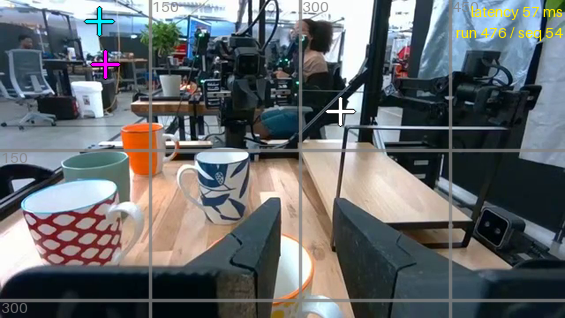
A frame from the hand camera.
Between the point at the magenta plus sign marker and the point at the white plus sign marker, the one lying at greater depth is the point at the magenta plus sign marker.
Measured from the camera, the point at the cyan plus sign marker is 15.8ft away.
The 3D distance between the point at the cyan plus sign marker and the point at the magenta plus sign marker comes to 2.3ft.
